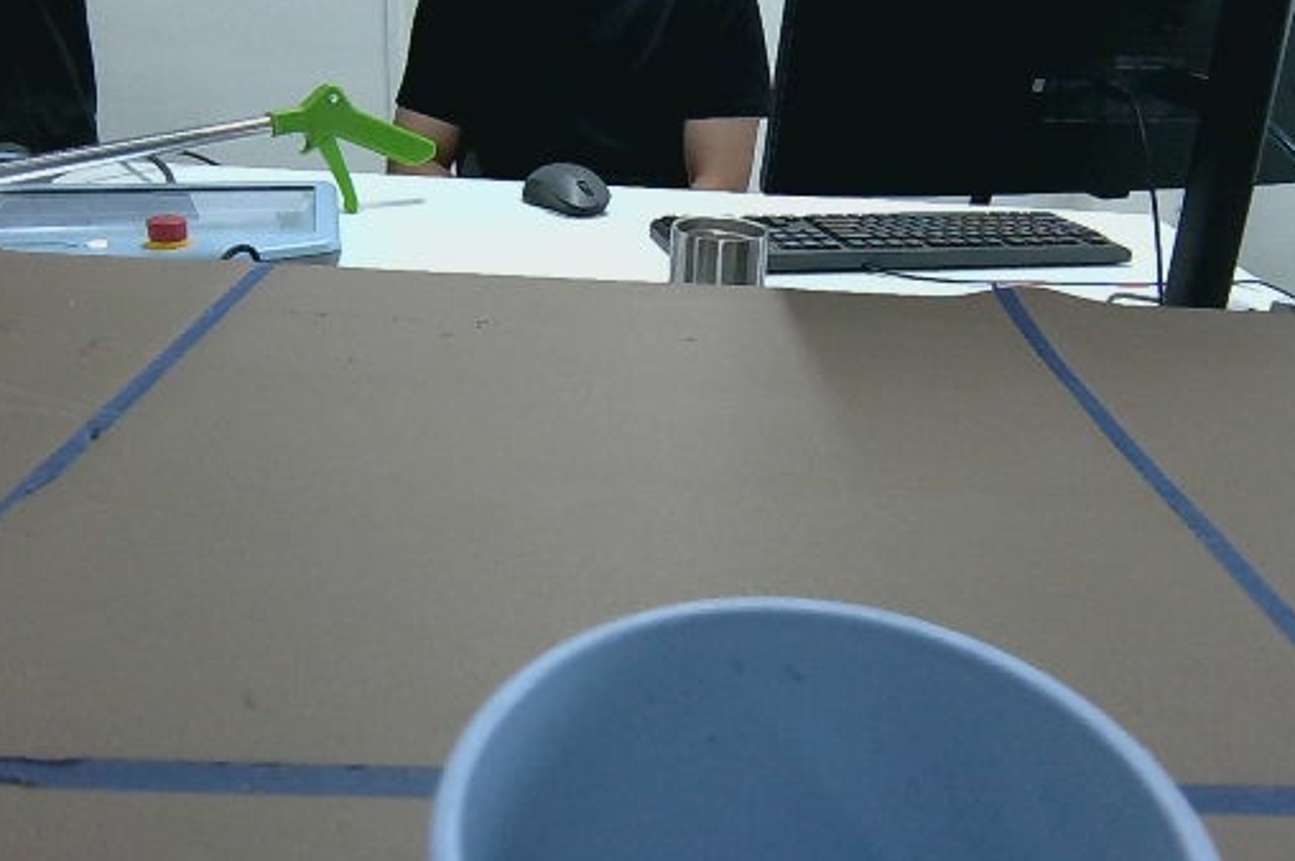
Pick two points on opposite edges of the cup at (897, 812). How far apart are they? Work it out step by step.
Actual size ≈ 7.7 cm
Opposite edges: (434, 812), (1194, 812)
Size in pixels = 1194 - 434 = 760 px
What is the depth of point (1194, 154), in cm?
72.7
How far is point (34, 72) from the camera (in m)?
1.569
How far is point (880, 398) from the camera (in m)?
0.510
